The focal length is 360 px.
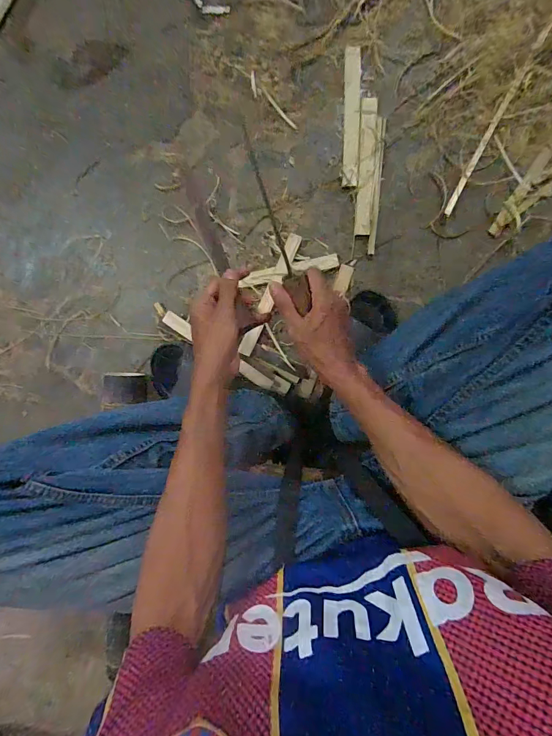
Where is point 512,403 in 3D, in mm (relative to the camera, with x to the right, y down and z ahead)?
(228, 35, 347)

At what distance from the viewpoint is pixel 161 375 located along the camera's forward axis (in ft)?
2.16

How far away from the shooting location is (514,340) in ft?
1.13

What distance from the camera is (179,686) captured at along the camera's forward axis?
0.25m

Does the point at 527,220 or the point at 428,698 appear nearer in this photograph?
the point at 428,698

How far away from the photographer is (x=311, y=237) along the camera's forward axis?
619mm

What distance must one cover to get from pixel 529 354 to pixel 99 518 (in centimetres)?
44.2

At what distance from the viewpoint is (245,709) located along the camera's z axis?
8.69 inches

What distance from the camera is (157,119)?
620mm

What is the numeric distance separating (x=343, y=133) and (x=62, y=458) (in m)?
0.63

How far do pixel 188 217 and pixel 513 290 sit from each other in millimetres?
513

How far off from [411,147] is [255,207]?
27.3cm

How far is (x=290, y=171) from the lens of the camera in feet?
1.99

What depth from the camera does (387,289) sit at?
0.62 m

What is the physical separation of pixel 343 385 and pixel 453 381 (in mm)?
116

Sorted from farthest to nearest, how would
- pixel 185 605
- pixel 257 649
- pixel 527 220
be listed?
1. pixel 527 220
2. pixel 185 605
3. pixel 257 649

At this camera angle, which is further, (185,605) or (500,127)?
(500,127)

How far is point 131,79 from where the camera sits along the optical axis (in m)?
0.62

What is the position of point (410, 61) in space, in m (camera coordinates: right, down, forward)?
(0.216, -0.492, 0.578)

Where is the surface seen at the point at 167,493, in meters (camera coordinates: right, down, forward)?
(-0.107, 0.125, 0.358)

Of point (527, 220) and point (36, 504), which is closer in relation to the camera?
point (36, 504)

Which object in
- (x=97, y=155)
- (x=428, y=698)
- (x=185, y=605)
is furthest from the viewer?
(x=97, y=155)

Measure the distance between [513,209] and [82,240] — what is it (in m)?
0.73
